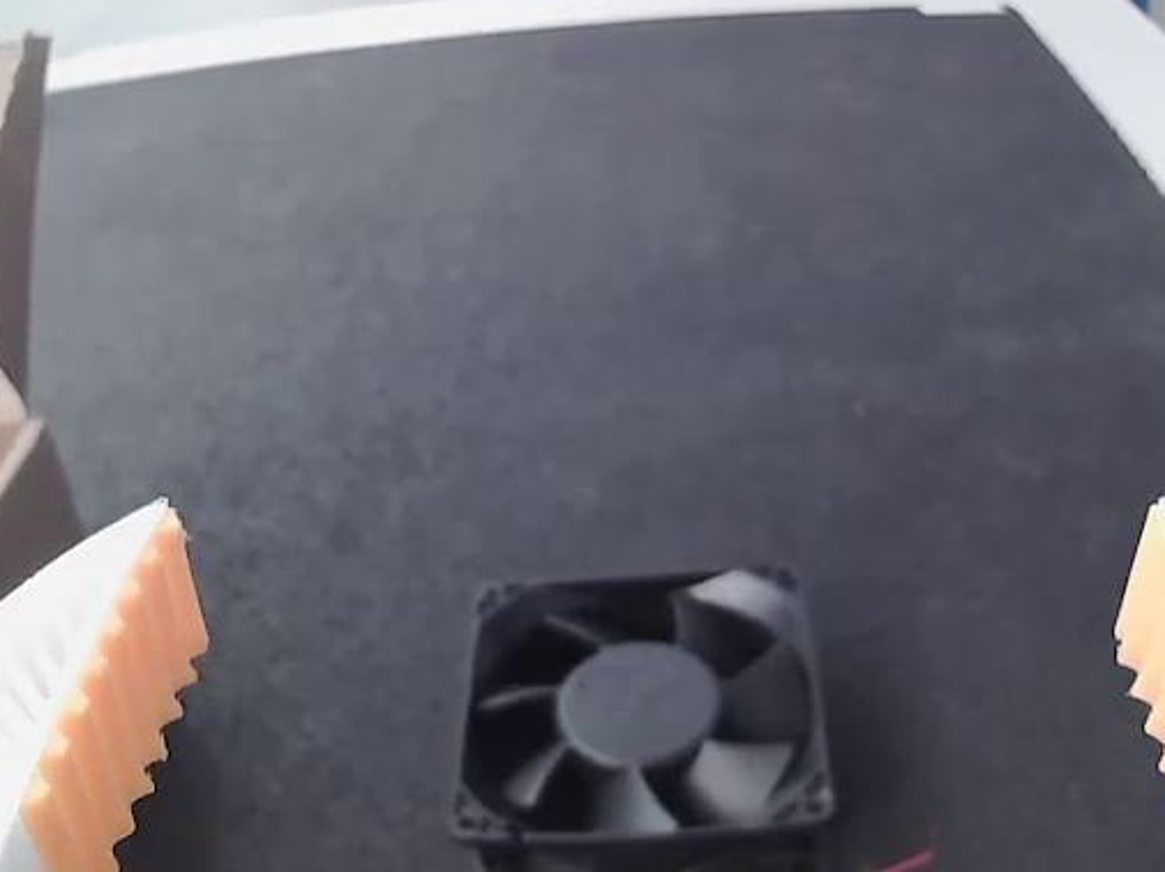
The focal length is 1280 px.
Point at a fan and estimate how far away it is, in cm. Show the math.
Pixel: (642, 709)
Endpoints: (466, 723), (818, 699)
Size in the image = √((818 - 466)² + (723 - 699)²) = 353 px
Physical size ≈ 9.1 cm
Depth = focal length × physical size / size in the image = 1280 × 9.1 / 353 = 33.0 cm
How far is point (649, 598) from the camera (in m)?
0.355
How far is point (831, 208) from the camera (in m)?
0.631
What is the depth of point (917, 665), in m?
0.356
